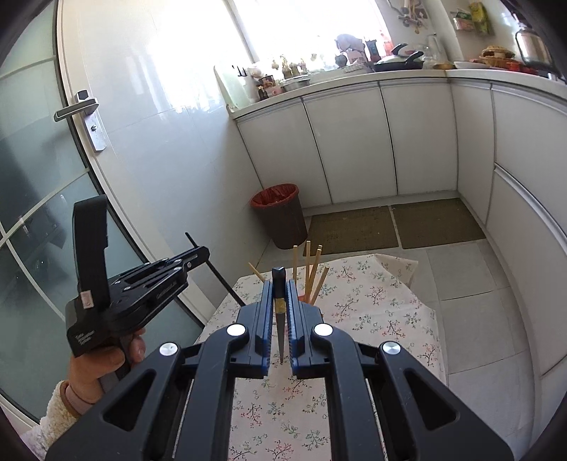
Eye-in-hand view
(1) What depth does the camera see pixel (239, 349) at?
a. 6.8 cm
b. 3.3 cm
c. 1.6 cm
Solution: a. 6.8 cm
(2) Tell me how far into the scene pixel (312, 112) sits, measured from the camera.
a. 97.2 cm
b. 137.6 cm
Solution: a. 97.2 cm
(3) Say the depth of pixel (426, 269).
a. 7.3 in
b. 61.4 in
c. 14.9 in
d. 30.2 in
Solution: d. 30.2 in
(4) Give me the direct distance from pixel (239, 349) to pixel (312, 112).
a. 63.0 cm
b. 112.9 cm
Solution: b. 112.9 cm
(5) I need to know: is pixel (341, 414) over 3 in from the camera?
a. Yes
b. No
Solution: b. No
